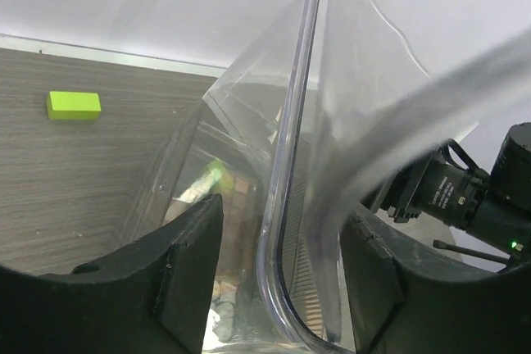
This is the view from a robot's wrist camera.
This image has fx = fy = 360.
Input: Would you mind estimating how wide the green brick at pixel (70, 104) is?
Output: 3.1 cm
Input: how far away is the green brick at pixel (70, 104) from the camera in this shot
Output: 39.8 cm
